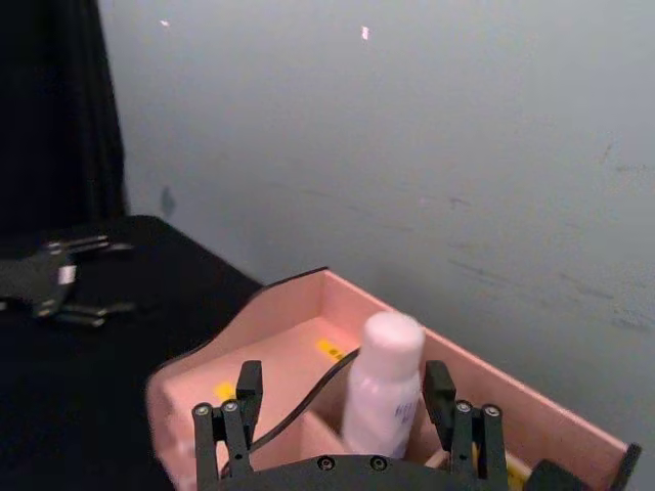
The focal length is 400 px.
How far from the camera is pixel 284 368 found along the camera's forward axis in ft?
1.153

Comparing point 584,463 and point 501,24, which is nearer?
point 584,463

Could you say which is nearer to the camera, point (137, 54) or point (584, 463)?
point (584, 463)

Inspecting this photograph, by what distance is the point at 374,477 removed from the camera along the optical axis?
0.323 ft

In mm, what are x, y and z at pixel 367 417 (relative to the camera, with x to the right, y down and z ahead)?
(26, 103, 240)

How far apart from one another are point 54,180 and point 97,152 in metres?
0.107

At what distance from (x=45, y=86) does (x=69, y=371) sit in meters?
0.656

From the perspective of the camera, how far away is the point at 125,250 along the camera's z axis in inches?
16.14

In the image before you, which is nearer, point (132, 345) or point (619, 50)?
point (619, 50)

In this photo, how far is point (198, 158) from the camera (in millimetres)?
697

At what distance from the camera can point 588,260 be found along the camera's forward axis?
1.028 ft

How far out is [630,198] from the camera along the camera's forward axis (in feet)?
0.936

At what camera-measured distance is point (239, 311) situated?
356 mm

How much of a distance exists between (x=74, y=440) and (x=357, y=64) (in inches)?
17.80

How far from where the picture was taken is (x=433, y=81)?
0.366 meters

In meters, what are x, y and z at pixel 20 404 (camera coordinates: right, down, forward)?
(-0.297, 0.156, 0.391)

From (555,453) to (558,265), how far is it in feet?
0.471
